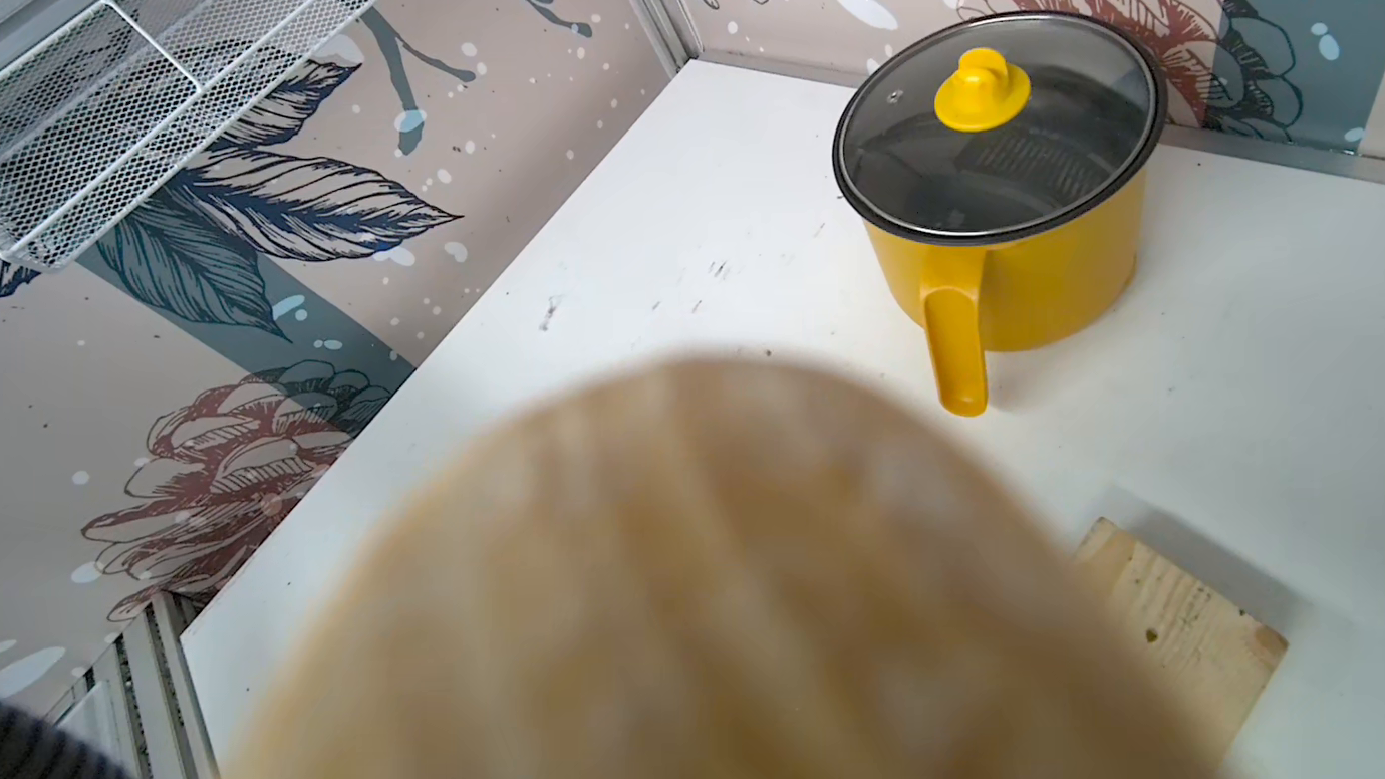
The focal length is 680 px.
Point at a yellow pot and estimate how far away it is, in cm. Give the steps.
Pixel: (999, 136)
Endpoints: (951, 28), (1091, 322)
Size in the image = sqrt((1091 - 951)^2 + (322 - 28)^2) = 326 px
True size: about 18.8 cm
Distance = focal length * true size / size in the image = 680 * 18.8 / 326 = 39.2 cm
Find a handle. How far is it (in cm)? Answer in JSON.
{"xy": [952, 265], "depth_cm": 33.9}
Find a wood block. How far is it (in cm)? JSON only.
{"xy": [1213, 655], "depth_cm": 27.9}
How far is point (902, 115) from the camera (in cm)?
40.2
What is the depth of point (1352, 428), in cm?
33.8
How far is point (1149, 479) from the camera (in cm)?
35.9
